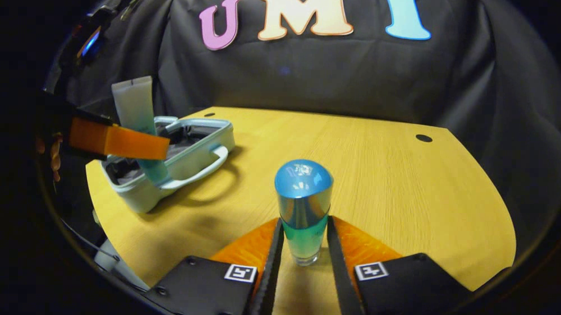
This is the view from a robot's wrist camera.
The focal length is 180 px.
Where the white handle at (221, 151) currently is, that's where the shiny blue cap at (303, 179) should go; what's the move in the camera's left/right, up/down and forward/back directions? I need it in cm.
17.3 to the left, 0.0 up, 24.9 forward
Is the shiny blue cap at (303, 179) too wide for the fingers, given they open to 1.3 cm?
yes
